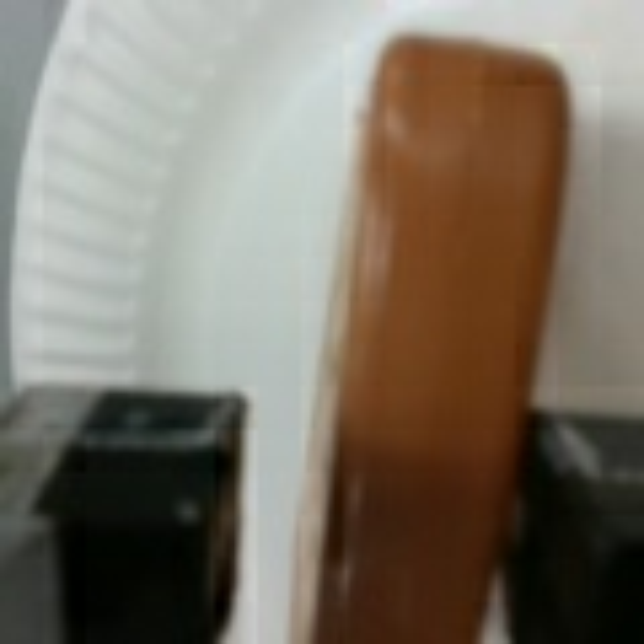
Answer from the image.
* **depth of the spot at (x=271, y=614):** 16.8 cm
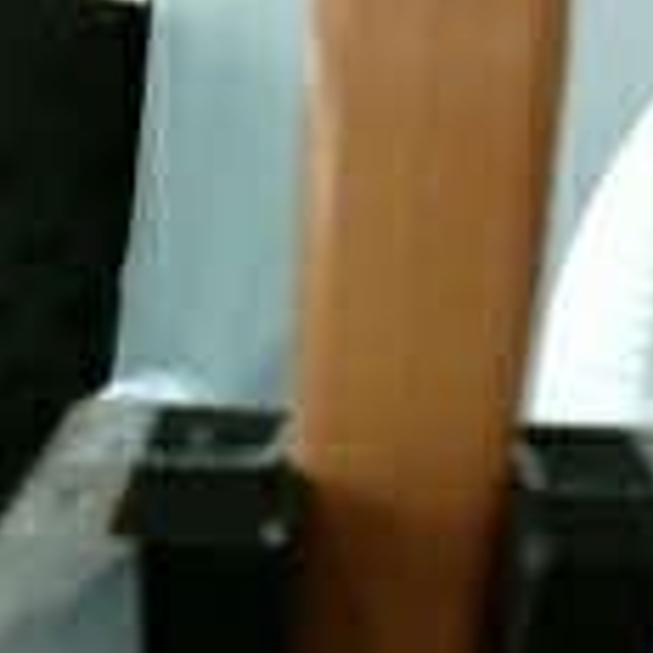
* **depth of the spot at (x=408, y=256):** 5.4 cm
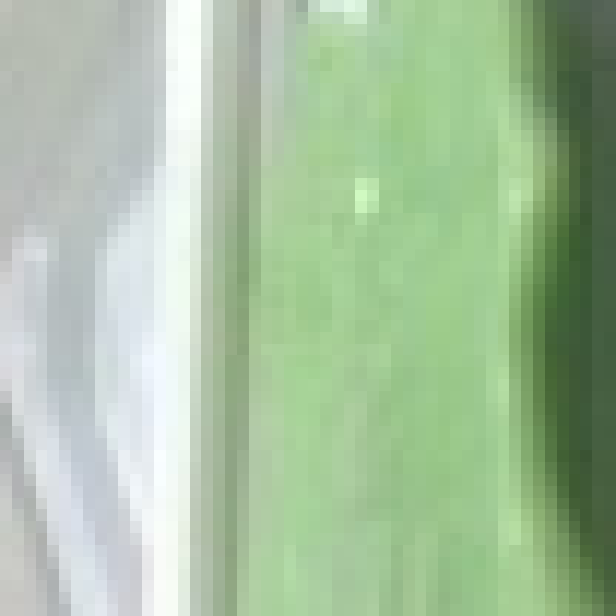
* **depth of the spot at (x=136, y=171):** 17.9 cm
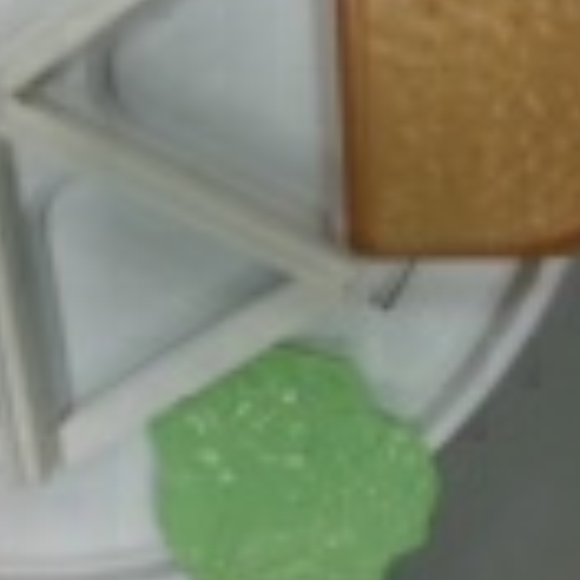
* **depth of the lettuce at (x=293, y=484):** 24.6 cm
